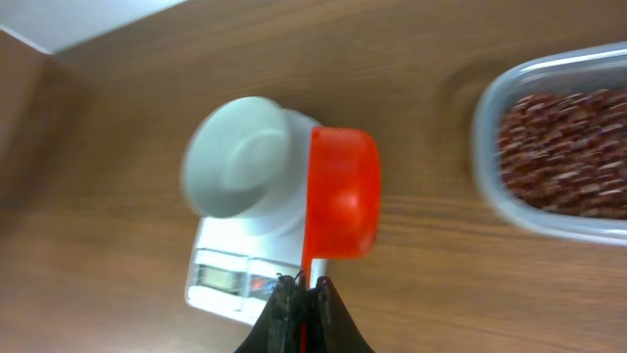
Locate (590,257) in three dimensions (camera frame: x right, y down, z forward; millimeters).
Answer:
(197, 58, 222)

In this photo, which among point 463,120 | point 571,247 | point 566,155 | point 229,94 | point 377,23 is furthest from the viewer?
point 229,94

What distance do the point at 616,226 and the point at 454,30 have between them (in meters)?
0.246

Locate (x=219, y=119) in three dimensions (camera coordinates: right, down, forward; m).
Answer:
(-0.092, -0.058, 0.323)

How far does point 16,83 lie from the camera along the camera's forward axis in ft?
2.638

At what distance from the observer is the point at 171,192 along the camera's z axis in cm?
44.6

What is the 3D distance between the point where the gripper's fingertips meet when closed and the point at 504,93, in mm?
202

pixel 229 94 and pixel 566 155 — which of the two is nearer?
pixel 566 155

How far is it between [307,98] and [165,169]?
24.1cm

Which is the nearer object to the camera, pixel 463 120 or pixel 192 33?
pixel 463 120

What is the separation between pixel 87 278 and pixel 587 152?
1.962 ft

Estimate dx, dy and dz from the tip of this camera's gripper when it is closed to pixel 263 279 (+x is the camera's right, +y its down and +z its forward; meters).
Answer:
(-0.047, 0.067, 0.217)

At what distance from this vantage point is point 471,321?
0.241 metres

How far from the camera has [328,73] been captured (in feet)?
1.279

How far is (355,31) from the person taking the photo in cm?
39.3

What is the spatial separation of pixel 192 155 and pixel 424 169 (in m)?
0.227

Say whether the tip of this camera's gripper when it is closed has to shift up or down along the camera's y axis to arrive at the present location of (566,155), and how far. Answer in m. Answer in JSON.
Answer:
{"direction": "up", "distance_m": 0.048}

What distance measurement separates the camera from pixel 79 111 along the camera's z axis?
2.171ft

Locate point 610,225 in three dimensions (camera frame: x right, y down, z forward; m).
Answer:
(0.158, 0.026, 0.166)

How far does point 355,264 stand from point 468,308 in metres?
0.098

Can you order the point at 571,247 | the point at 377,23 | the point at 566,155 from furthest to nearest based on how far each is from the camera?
1. the point at 377,23
2. the point at 571,247
3. the point at 566,155

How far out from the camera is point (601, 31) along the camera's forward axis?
0.883 feet

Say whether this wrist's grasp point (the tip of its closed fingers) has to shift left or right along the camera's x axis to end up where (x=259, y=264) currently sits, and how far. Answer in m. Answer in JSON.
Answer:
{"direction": "left", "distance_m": 0.051}

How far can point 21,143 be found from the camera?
0.746m

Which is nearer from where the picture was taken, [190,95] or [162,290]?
[162,290]

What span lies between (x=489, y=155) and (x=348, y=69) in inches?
8.58

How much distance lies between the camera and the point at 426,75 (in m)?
0.329
